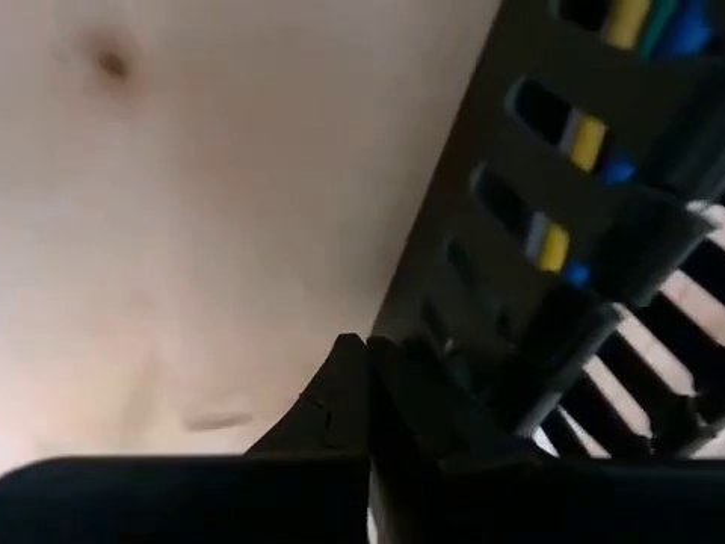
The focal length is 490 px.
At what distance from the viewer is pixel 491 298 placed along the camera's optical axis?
0.286 ft

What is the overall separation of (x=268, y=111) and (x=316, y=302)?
4.6 cm

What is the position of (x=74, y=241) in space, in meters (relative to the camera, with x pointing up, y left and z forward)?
(0.006, 0.053, 0.087)

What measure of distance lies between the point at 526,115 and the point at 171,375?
9.5 centimetres

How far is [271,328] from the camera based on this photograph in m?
0.11

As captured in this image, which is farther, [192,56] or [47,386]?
[47,386]

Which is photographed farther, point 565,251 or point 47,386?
point 47,386

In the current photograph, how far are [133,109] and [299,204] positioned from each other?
0.110 feet

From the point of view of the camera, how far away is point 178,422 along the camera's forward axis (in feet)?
0.42

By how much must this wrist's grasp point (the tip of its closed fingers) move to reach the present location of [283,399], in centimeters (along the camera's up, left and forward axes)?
(-1.5, 2.4, 2.2)

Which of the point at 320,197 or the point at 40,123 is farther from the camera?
the point at 320,197

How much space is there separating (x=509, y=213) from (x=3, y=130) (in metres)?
0.08

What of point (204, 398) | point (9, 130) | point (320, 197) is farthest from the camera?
point (204, 398)

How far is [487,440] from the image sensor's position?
63mm

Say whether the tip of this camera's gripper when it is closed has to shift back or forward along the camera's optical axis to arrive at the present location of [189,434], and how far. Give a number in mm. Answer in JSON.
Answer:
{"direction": "forward", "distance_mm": 21}

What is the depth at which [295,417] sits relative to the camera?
0.07m

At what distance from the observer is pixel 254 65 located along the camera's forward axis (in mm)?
76

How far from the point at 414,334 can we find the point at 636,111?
0.06 m

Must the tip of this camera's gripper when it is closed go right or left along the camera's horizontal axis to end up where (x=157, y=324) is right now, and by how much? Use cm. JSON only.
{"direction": "left", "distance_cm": 4.7}

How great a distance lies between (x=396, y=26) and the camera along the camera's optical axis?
7.9 centimetres

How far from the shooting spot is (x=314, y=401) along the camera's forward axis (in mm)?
73

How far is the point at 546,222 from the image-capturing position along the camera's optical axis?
78 millimetres

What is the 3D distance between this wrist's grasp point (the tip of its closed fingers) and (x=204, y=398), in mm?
47

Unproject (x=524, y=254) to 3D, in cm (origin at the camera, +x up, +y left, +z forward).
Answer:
(0.3, -2.6, 8.1)

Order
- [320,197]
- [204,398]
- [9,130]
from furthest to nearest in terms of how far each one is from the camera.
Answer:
[204,398]
[320,197]
[9,130]

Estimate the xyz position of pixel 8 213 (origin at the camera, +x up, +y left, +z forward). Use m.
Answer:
(0.010, 0.062, 0.080)

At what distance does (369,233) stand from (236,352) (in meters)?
0.04
